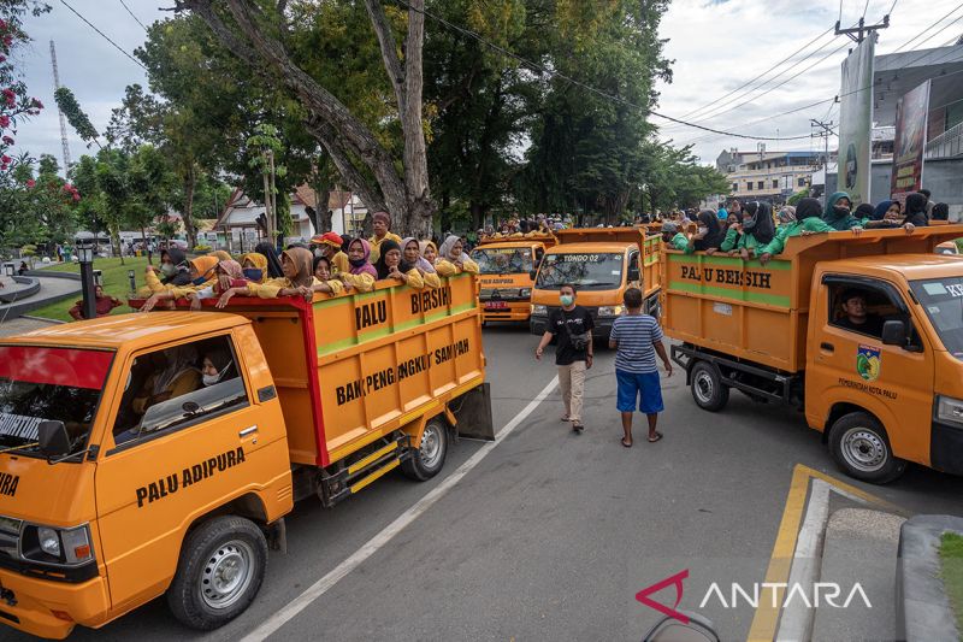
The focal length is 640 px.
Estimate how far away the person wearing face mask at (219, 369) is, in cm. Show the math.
Endpoints: (216, 349), (216, 383)
Real size: about 23.7 cm
Size in pixels = 383 - 349 = 34 px
Depth = focal length * real size / size in pixels = 640 * 23.7 / 34 = 446.1 cm
